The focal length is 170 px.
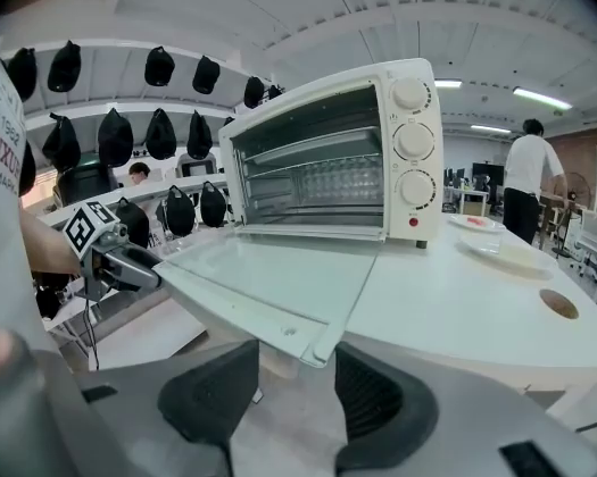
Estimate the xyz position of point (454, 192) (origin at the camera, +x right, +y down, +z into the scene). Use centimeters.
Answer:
(369.8, -118.5, 322.6)

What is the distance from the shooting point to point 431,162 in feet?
0.57

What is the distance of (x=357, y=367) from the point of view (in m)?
0.07

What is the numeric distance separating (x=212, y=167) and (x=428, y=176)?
1409mm

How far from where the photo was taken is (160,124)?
62.2 cm

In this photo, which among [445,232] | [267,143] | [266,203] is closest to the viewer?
[445,232]

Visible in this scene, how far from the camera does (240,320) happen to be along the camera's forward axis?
4.62 inches

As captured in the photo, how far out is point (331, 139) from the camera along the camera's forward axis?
0.887 ft

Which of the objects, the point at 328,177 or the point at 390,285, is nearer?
the point at 390,285

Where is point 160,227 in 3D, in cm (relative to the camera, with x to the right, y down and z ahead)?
(-73.7, -7.2, 78.1)

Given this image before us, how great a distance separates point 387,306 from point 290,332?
0.253 feet

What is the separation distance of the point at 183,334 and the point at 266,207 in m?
1.04

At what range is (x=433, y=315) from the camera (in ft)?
0.34

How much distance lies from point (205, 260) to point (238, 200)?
0.642 feet

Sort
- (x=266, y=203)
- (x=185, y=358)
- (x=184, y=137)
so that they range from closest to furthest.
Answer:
(x=185, y=358) < (x=266, y=203) < (x=184, y=137)

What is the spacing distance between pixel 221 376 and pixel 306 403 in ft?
2.90

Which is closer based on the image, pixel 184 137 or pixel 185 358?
pixel 185 358

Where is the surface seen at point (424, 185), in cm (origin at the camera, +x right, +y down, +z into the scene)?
(15.7, -6.9, 18.4)

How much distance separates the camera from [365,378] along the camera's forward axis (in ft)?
0.20

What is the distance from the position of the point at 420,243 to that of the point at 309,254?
0.573ft

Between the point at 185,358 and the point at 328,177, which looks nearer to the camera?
the point at 185,358

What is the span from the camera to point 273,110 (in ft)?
0.89

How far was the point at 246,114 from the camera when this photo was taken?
11.80 inches
